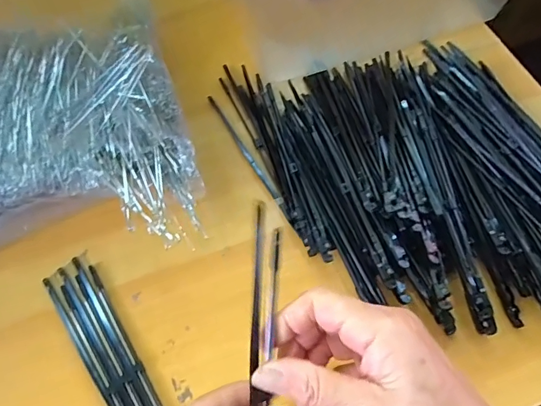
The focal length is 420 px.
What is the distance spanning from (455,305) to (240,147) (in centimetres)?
21.9

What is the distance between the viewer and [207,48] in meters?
0.432

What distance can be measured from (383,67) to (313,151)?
11.8cm

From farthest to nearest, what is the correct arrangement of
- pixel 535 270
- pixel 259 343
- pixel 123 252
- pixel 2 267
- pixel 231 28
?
pixel 231 28, pixel 2 267, pixel 123 252, pixel 535 270, pixel 259 343

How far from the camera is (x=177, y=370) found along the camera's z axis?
0.979 ft

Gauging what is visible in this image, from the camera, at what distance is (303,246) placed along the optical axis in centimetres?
33.0

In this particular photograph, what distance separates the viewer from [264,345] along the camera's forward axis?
0.751ft

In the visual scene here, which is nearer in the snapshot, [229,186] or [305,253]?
[305,253]

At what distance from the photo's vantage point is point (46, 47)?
377 millimetres

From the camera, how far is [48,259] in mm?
419

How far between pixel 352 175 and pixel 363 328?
157 mm

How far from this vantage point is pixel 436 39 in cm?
43.1

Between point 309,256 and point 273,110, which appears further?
point 273,110

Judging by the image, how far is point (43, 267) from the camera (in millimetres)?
415

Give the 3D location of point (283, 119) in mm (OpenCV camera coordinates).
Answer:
(12, -76, 382)

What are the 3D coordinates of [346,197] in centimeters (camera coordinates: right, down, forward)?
(6.1, -0.4, 33.3)

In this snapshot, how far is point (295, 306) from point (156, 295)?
0.455 ft

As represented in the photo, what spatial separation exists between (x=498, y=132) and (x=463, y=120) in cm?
2.9

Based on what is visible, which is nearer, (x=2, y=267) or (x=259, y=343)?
(x=259, y=343)

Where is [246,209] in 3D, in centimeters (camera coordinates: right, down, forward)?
(-2.0, 0.6, 34.8)

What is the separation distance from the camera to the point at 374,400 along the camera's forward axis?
0.632ft

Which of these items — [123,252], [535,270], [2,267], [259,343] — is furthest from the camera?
[2,267]

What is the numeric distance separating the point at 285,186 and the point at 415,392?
0.199 metres
